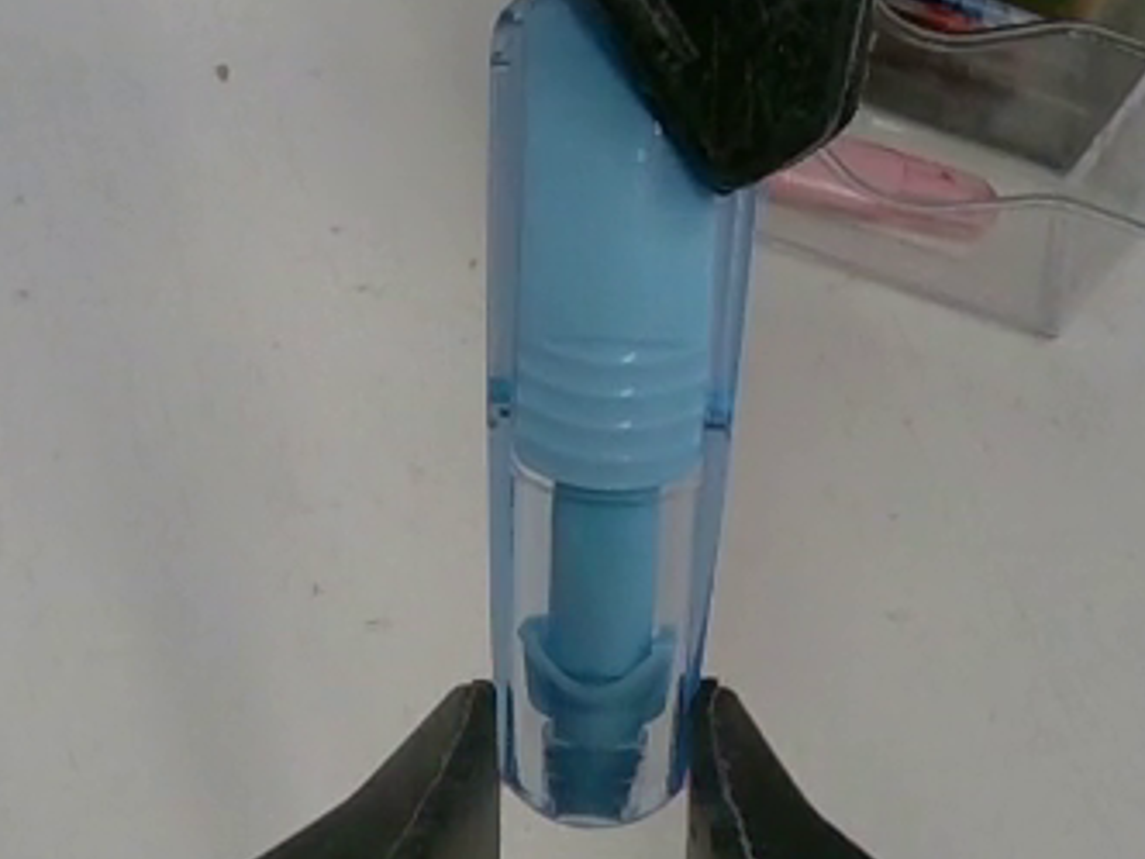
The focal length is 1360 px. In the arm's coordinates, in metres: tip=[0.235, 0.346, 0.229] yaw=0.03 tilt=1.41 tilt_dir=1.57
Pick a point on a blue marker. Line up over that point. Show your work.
Blue marker: pixel (619, 253)
Where the gripper would land: (595, 719)
Offset right in the image ~ -0.007 m
Offset up in the image ~ 0.025 m
Image right, in the arm's axes = (cos(yaw), sin(yaw)) = (cos(0.03), sin(0.03)) = (1.000, 0.030)
Image up, in the arm's axes = (-sin(yaw), cos(yaw)) = (-0.030, 1.000)
Move = offset right * image right + offset up * image up = -0.007 * (1.000, 0.030) + 0.025 * (-0.030, 1.000) = (-0.008, 0.025) m
Goal = tip + move = (0.235, 0.346) + (-0.008, 0.025) = (0.227, 0.371) m
Length of the move = sqrt((-0.008)**2 + 0.025**2) = 0.026 m
Lined up before the move (within 0.02 m)? 0.026 >= 0.02, so no
